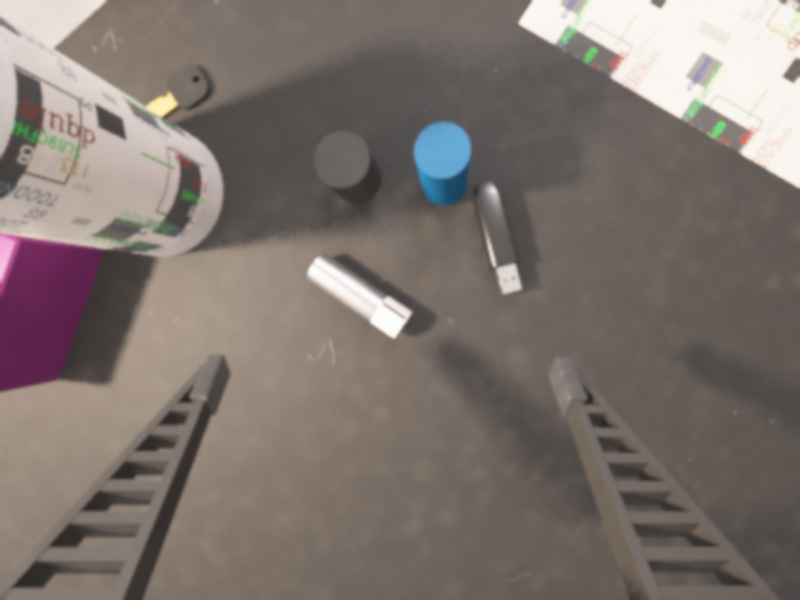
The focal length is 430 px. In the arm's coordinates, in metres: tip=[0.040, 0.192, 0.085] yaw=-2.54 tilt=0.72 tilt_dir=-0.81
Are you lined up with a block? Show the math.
Block: at (41, 305)
Spot straight below the gripper: (409, 346)
Gap right in the image ≈ -0.170 m
Gap up in the image ≈ 0.019 m
Image right, in the arm's axes = (cos(yaw), sin(yaw)) = (cos(-2.54), sin(-2.54)) = (-0.824, -0.566)
Image up, in the arm's axes = (-sin(yaw), cos(yaw)) = (0.566, -0.824)
Move = gap right × image right + gap up × image up = -0.170 × (-0.824, -0.566) + 0.019 × (0.566, -0.824) = (0.151, 0.081) m
New position = tip + move = (0.040, 0.192) + (0.151, 0.081) = (0.191, 0.273) m
Distance to move = √(0.151² + 0.081²) = 0.171 m
Lined up (within 0.02 m)? 0.171 ≥ 0.02, so no
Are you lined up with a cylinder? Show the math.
Cylinder: at (442, 161)
Spot straight below the gripper: (409, 346)
Gap right in the image ≈ 0.017 m
Gap up in the image ≈ 0.073 m
Image right, in the arm's axes = (cos(yaw), sin(yaw)) = (cos(-2.54), sin(-2.54)) = (-0.824, -0.566)
Image up, in the arm's axes = (-sin(yaw), cos(yaw)) = (0.566, -0.824)
Move = gap right × image right + gap up × image up = 0.017 × (-0.824, -0.566) + 0.073 × (0.566, -0.824) = (0.027, -0.070) m
New position = tip + move = (0.040, 0.192) + (0.027, -0.070) = (0.067, 0.122) m
Distance to move = √(0.027² + (-0.070)²) = 0.075 m
Lined up (within 0.02 m)? 0.075 ≥ 0.02, so no
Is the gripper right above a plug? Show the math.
Plug: at (497, 235)
Spot straight below the gripper: (409, 346)
Gap right in the image ≈ 0.041 m
Gap up in the image ≈ 0.051 m
Image right, in the arm's axes = (cos(yaw), sin(yaw)) = (cos(-2.54), sin(-2.54)) = (-0.824, -0.566)
Image up, in the arm's axes = (-sin(yaw), cos(yaw)) = (0.566, -0.824)
Move = gap right × image right + gap up × image up = 0.041 × (-0.824, -0.566) + 0.051 × (0.566, -0.824) = (-0.005, -0.065) m
New position = tip + move = (0.040, 0.192) + (-0.005, -0.065) = (0.035, 0.127) m
Distance to move = √((-0.005)² + (-0.065)²) = 0.065 m
Lined up (within 0.02 m)? 0.065 ≥ 0.02, so no
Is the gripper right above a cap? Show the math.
Cap: at (347, 166)
Spot straight below the gripper: (409, 346)
Gap right in the image ≈ -0.023 m
Gap up in the image ≈ 0.078 m
Image right, in the arm's axes = (cos(yaw), sin(yaw)) = (cos(-2.54), sin(-2.54)) = (-0.824, -0.566)
Image up, in the arm's axes = (-sin(yaw), cos(yaw)) = (0.566, -0.824)
Move = gap right × image right + gap up × image up = -0.023 × (-0.824, -0.566) + 0.078 × (0.566, -0.824) = (0.063, -0.051) m
New position = tip + move = (0.040, 0.192) + (0.063, -0.051) = (0.103, 0.141) m
Distance to move = √(0.063² + (-0.051)²) = 0.081 m
Lined up (within 0.02 m)? 0.081 ≥ 0.02, so no
